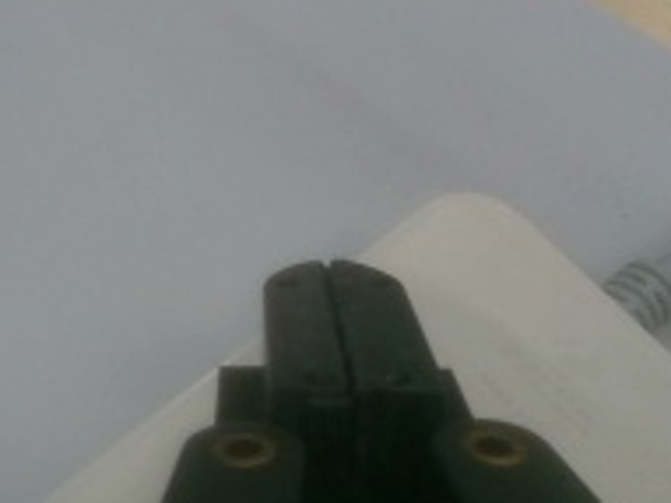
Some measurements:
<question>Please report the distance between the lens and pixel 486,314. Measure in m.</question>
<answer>0.127 metres from the camera.</answer>
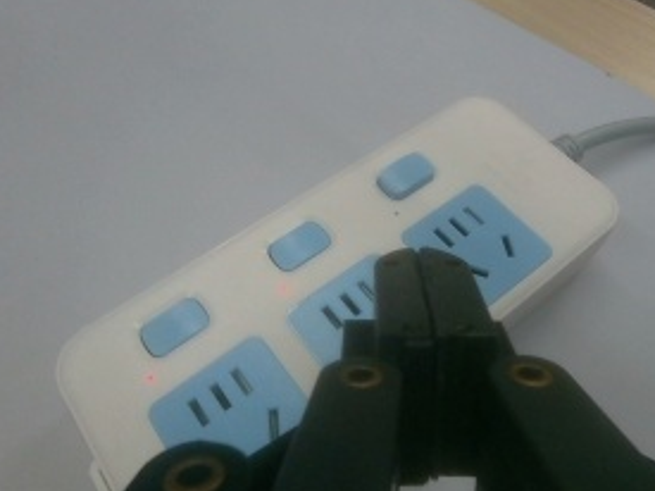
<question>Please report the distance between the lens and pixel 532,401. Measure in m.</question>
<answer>0.064 metres from the camera.</answer>
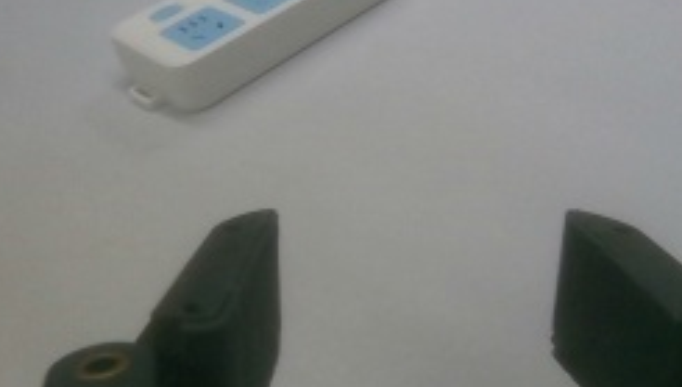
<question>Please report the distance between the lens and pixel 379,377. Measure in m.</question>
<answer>0.197 metres from the camera.</answer>
